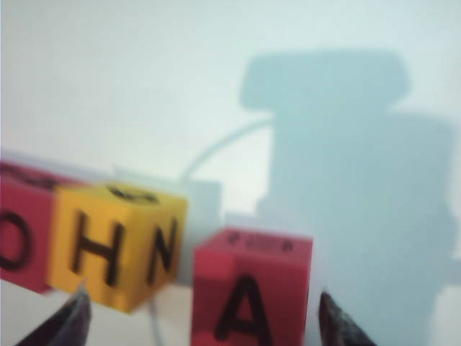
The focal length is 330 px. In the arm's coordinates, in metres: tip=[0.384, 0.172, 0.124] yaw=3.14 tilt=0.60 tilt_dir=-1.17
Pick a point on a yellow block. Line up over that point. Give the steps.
Yellow block: at (117, 232)
Spot straight below the gripper: (235, 266)
Offset right in the picture ≈ -0.057 m
Offset up in the picture ≈ 0.008 m
Picture right, in the arm's axes = (cos(yaw), sin(yaw)) = (cos(3.14), sin(3.14)) = (-1.000, 0.002)
Picture up, in the arm's axes = (-sin(yaw), cos(yaw)) = (-0.002, -1.000)
Move = offset right × picture right + offset up × picture up = -0.057 × (-1.000, 0.002) + 0.008 × (-0.002, -1.000) = (0.057, -0.008) m
New position = tip + move = (0.384, 0.172) + (0.057, -0.008) = (0.441, 0.164) m
Length of the move = √(0.057² + (-0.008)²) = 0.058 m
Lined up already (within 0.02 m)? 0.058 ≥ 0.02, so no
